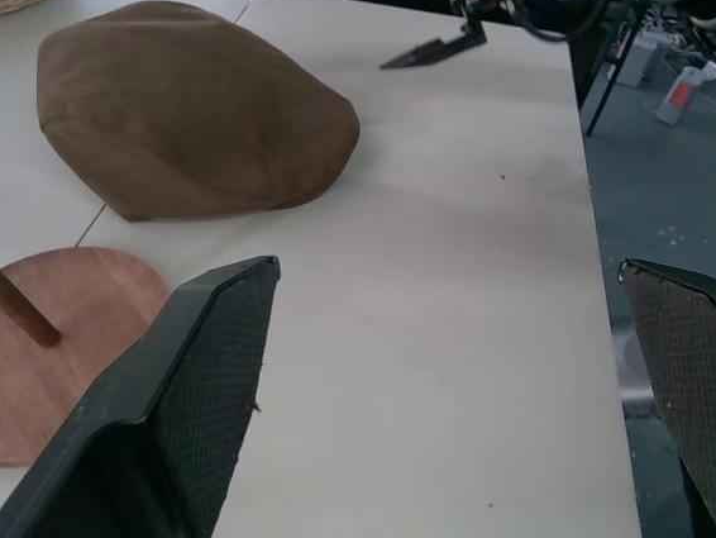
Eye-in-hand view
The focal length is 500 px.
For a two-finger grasp, how wide is the cap at pixel <189, 120>, in cm? 22.2 centimetres wide.
Could you estimate how far the cap at pixel <189, 120> is from the camera, in cm? The camera is 35.0 centimetres from the cap at pixel <189, 120>.
